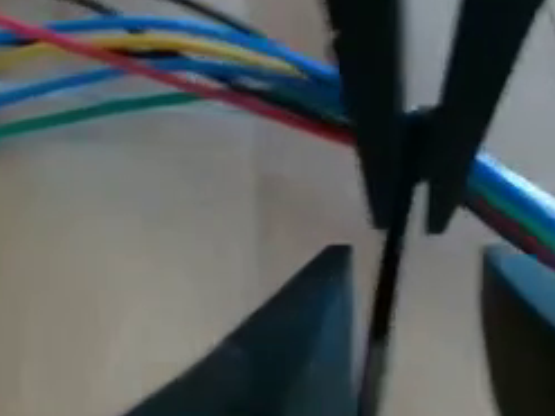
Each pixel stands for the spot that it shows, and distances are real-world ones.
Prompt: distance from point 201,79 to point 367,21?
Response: 5.6 cm

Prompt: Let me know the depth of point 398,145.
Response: 12.4 cm

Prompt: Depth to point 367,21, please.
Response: 11.3 cm

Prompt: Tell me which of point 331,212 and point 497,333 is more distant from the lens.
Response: Point 331,212

